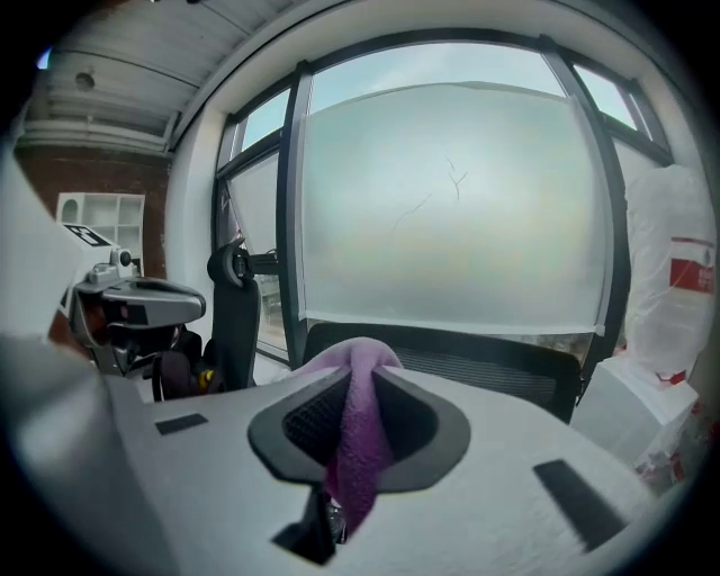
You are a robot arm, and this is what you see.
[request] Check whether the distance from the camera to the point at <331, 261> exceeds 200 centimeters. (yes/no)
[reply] No.
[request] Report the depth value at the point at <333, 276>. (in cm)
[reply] Approximately 90.4 centimeters.
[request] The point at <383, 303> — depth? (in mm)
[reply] Approximately 817 millimeters.
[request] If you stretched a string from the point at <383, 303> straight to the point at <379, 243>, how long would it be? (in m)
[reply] Approximately 0.286 meters.
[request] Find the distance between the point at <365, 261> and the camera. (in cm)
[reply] Approximately 82.2 centimeters.
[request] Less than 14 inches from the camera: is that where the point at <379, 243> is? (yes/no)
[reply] No.
